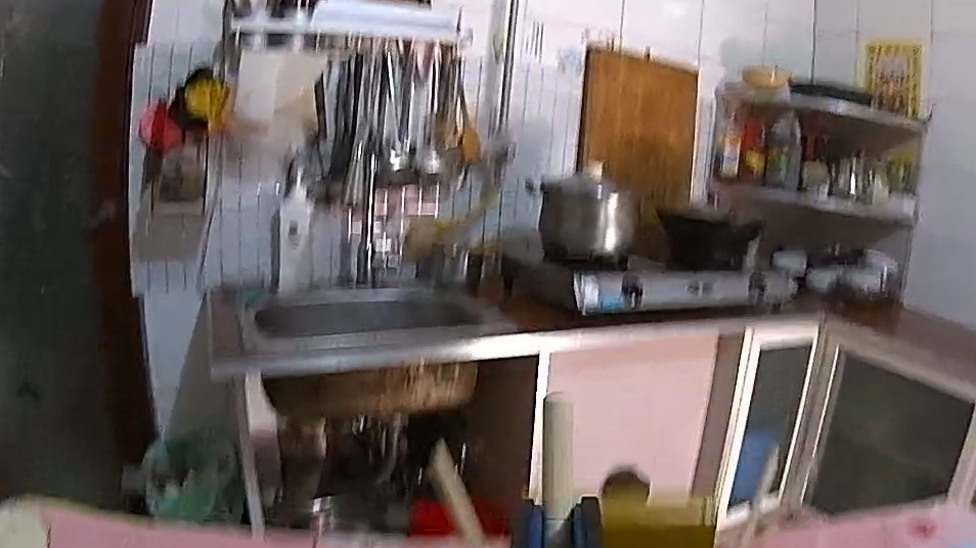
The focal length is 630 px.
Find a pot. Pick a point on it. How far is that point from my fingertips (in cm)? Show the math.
Where the fingertips would meet: at (554, 528), depth ≈ 13.1 cm
Pot: at (586, 218), depth ≈ 140.5 cm
Ahead = object depth - fingertip depth = 140.5 - 13.1 = 127.4 cm
Right of the fingertips ≈ 7.0 cm
Down from the fingertips ≈ -36.4 cm
Straight-line distance = sqrt(ahead^2 + right^2 + down^2) = sqrt(127.4^2 + 7.0^2 + (-36.4)^2) = 132.7 cm
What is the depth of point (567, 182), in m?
1.413
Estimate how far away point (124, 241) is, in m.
1.219
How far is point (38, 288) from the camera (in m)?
1.126
